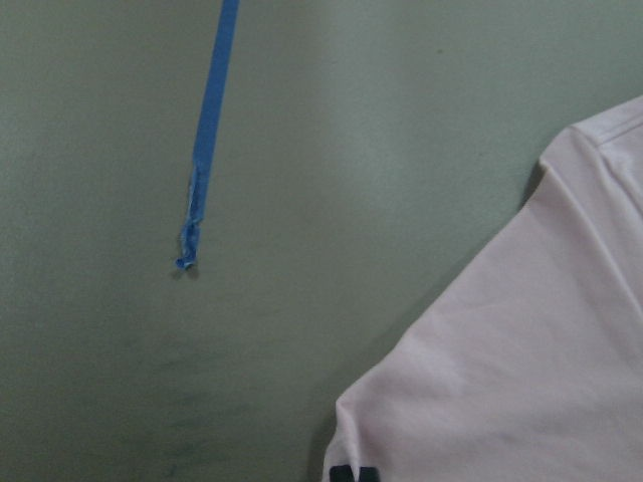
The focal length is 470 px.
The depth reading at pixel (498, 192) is 251 mm.
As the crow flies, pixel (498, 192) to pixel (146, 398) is 200 mm.
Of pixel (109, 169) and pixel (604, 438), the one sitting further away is pixel (109, 169).
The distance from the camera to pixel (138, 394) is 194 mm.
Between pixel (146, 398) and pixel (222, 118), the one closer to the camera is pixel (146, 398).
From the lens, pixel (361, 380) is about 200 mm away.
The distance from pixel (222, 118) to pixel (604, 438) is 242 mm.
